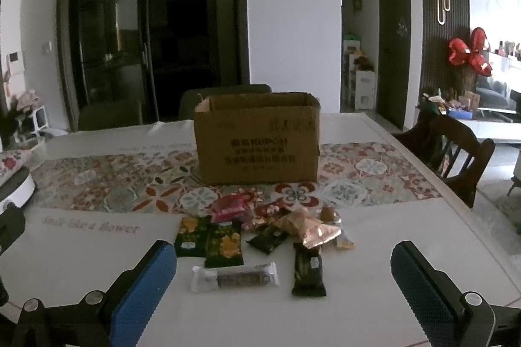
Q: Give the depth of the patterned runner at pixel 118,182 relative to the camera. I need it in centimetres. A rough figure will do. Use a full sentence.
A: The estimated depth of the patterned runner at pixel 118,182 from the camera is 53 centimeters.
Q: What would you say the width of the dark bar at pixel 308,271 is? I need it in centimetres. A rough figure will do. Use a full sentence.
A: The span of the dark bar at pixel 308,271 from edge to edge is 4 centimeters.
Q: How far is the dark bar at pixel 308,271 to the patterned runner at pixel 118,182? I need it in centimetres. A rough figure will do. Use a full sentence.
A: distance from the dark bar at pixel 308,271 to the patterned runner at pixel 118,182 is roughly 49 centimeters
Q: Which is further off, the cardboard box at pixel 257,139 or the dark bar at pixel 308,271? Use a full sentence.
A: Between the cardboard box at pixel 257,139 and the dark bar at pixel 308,271, the greater distance from the camera belongs to the cardboard box.
